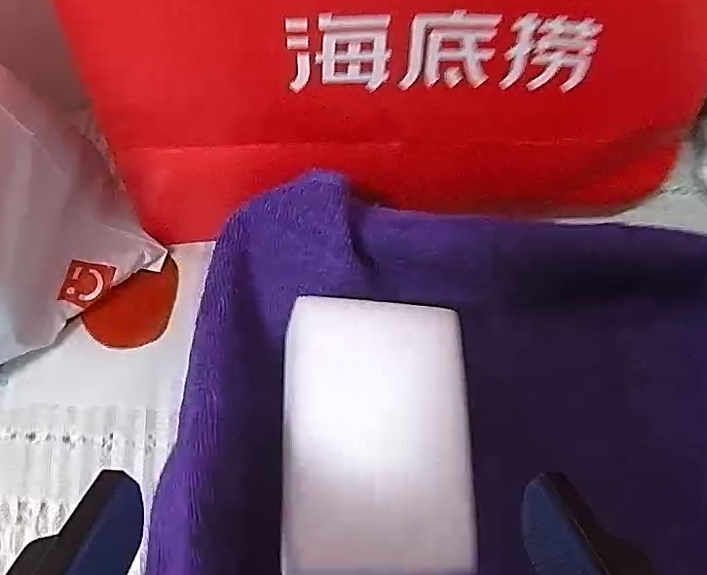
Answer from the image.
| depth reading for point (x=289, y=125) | 190 mm. |
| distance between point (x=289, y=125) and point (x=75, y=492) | 144 mm. |
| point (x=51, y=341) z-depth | 205 mm. |
